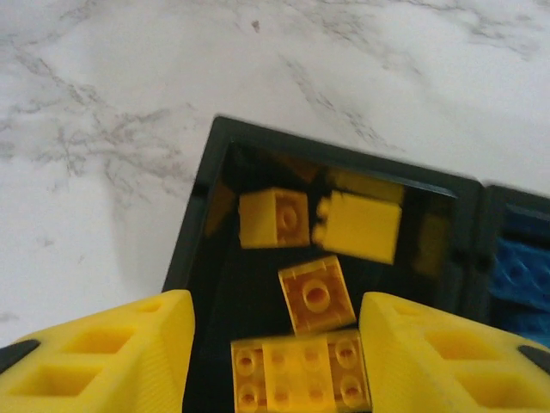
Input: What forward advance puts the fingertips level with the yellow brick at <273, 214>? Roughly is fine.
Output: 0.09 m.
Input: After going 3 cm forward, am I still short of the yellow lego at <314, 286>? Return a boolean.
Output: True
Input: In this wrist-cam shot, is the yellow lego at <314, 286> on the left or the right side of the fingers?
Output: Right.
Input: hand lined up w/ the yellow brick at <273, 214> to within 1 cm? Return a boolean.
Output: False
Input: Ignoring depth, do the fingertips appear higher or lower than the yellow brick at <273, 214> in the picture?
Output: Lower.
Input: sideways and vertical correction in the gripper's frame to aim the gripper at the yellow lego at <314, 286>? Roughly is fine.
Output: 0.02 m to the right, 0.05 m down.
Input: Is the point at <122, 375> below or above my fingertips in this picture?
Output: Below.
